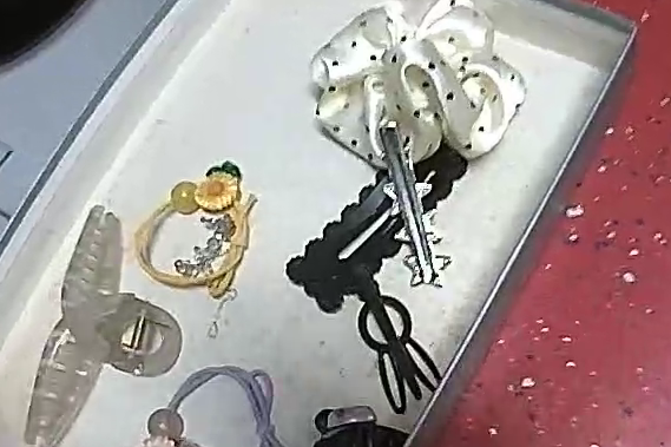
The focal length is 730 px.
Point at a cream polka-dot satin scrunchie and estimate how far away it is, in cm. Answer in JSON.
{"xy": [418, 65], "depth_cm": 24.3}
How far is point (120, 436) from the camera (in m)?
0.283
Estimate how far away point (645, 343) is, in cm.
25.5
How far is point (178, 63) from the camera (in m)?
0.335
